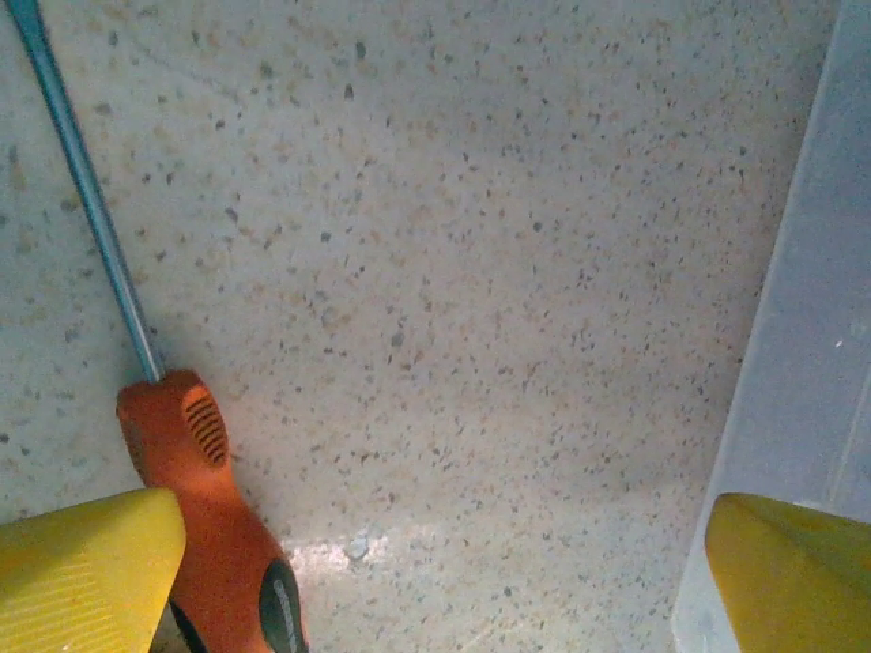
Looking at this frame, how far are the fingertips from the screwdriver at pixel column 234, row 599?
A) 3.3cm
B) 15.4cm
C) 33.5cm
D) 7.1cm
D
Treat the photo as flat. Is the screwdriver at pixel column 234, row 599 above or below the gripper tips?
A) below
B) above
A
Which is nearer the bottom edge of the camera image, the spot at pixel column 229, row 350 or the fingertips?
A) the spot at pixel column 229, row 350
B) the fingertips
B
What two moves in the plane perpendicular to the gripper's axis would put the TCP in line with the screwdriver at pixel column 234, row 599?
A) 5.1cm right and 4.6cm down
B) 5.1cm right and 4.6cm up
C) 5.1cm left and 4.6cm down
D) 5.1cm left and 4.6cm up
C
